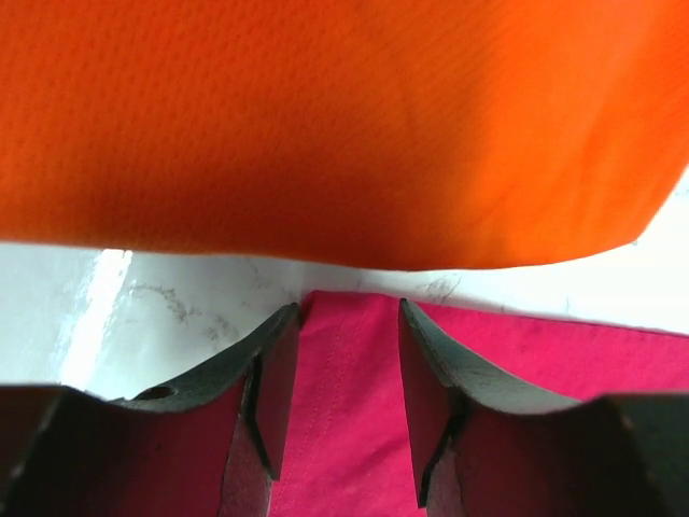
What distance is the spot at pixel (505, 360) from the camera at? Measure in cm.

19.3 cm

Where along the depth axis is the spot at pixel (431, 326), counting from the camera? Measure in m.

0.118 m

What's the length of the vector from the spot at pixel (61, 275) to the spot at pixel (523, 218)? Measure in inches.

5.1 in

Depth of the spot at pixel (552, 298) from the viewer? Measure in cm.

19.7 cm

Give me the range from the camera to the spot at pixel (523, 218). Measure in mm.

96 mm

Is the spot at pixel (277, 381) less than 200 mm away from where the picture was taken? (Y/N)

Y

